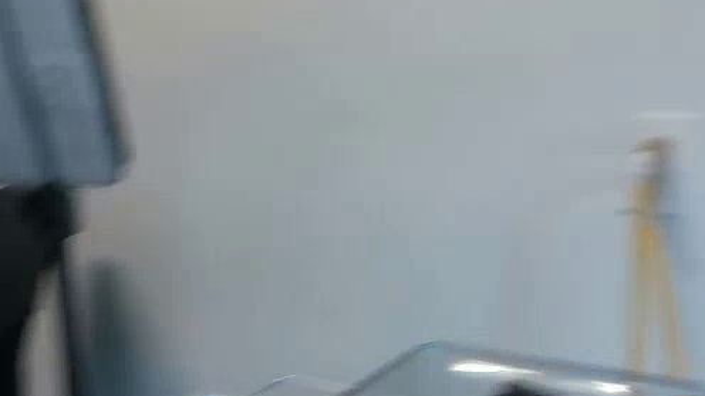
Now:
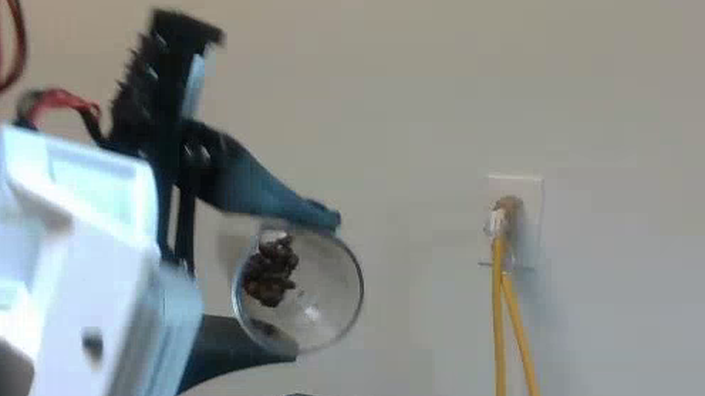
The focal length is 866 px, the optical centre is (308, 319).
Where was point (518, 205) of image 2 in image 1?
[667, 145]
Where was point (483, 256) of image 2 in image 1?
[621, 203]
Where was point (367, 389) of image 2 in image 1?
[491, 345]
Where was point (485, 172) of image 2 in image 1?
[625, 112]
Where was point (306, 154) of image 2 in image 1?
[429, 99]
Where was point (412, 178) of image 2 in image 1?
[544, 121]
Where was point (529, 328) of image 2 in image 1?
[671, 280]
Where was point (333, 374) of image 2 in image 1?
[455, 328]
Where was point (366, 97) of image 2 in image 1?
[494, 36]
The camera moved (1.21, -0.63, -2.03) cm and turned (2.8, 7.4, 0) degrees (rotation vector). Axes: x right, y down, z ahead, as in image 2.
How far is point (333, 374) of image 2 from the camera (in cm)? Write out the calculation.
Same point in image 1: (455, 328)
Lens distortion: small
Without the rotation = (455, 328) rotated by (-2.8, -7.4, 0) degrees = (342, 370)
Shift in x = 342 - 333 = 9 px, too small to triangulate
Depth: about 126.8 cm
